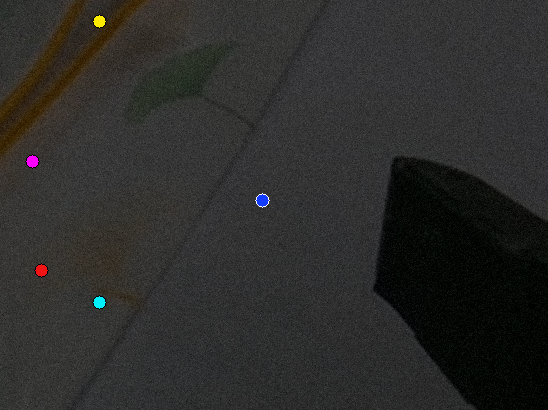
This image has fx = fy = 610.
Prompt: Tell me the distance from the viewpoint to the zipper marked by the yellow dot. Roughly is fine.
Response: 0.27 meters

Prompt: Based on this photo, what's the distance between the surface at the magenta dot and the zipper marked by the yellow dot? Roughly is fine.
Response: 0.09 meters

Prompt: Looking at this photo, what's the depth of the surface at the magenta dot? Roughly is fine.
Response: 0.22 meters

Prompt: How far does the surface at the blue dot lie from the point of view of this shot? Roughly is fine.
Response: 0.20 meters

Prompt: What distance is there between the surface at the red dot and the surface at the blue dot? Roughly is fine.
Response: 0.08 meters

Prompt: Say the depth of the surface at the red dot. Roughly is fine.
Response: 0.19 meters

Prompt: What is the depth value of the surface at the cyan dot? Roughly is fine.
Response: 0.18 meters

